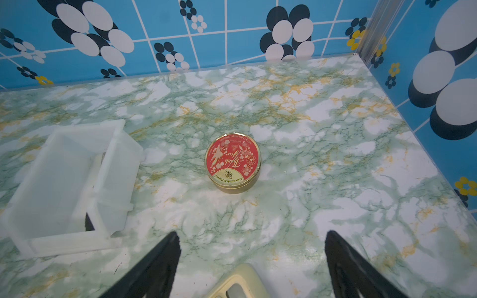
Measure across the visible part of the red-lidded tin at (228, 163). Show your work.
Physical size ≈ 9.3 cm
Opposite edges: (206, 167), (260, 158)
Apparent size = √((260 − 206)² + (167 − 158)²) = 55 px
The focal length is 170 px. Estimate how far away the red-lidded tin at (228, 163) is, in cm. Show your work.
Depth = focal length × physical size / apparent size = 170 × 9.3 / 55 = 28.7 cm
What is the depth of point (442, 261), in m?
0.238
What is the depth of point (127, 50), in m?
0.452
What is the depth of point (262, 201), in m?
0.287
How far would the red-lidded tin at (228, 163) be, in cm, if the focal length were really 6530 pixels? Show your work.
Depth = focal length × physical size / apparent size = 6530 × 9.3 / 55 = 1104.2 cm
